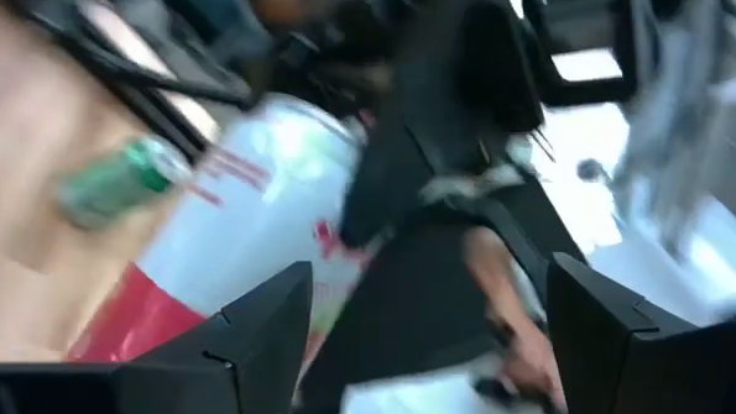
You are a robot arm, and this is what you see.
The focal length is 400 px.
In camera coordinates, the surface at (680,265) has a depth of 2.68 m.
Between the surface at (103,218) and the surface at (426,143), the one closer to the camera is the surface at (426,143).
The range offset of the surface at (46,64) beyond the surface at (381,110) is 0.36 m.
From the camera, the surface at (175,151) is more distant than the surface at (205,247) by 0.32 m.
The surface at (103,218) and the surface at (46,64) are 0.21 m apart.
